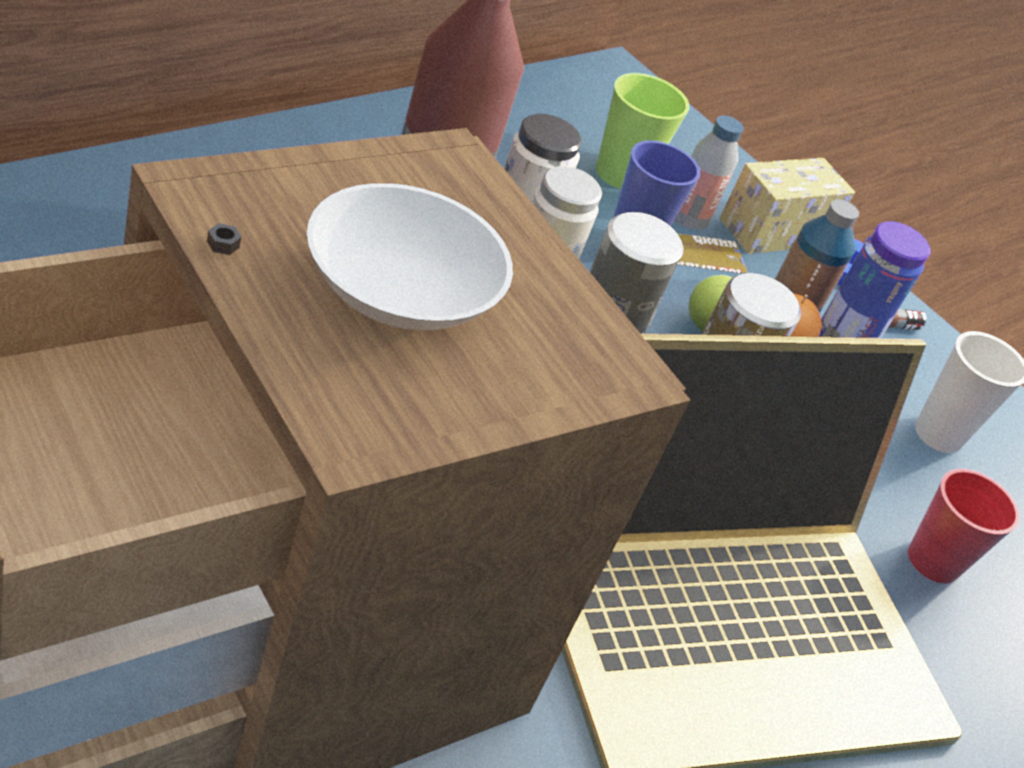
The depth gap between the bowl seen at (408,256) and the farther can seen at (637,264) is 0.46 meters.
The distance from the bowl seen at (408,256) to the can seen at (637,264) is 0.49 meters.
The segment joining the cup seen at (969,391) and the spot at (813,2) has a length of 3.09 meters.
The image puts the cup seen at (969,391) at a depth of 1.29 meters.
From the viewpoint of this photo, the spot at (650,603) is 1.08 meters away.
The image puts the spot at (692,611) at a depth of 1.09 meters.
Behind the spot at (773,490), at a greater camera distance, sits the spot at (813,2), by 2.96 meters.
